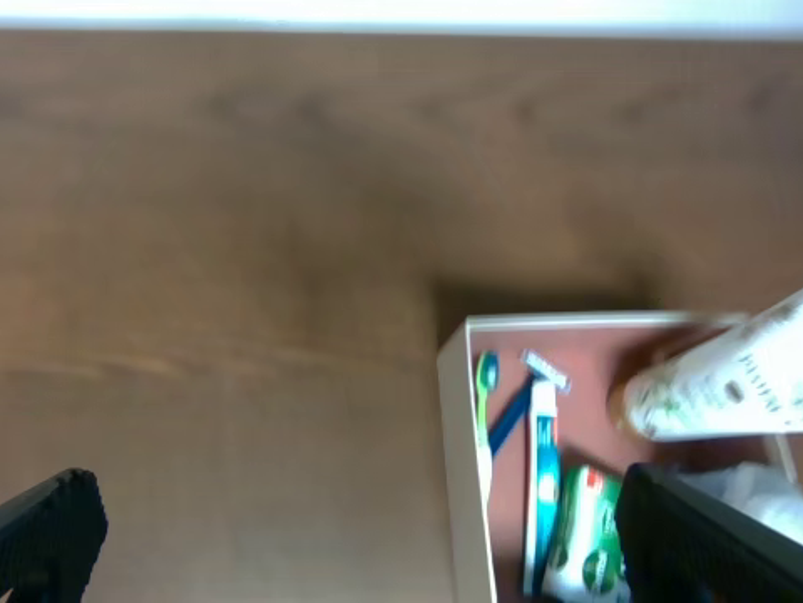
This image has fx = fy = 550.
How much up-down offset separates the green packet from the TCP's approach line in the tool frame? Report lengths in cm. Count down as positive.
+23.7
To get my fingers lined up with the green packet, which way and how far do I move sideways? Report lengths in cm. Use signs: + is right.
+15.7
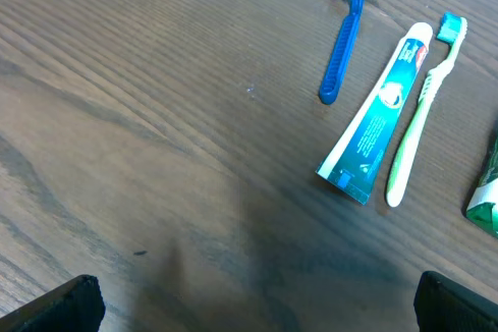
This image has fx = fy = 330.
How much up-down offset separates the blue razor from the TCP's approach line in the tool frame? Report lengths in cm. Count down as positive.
-3.9
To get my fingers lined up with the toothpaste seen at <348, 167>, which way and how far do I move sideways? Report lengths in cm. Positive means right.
+5.6
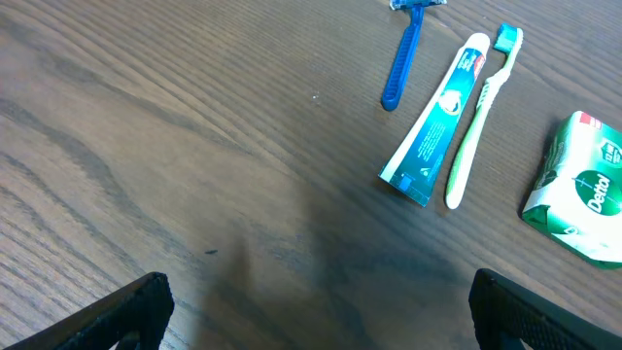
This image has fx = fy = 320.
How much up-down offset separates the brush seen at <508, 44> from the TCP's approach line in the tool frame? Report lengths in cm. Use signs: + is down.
-5.6
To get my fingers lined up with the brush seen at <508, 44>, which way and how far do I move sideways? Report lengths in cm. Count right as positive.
+15.8
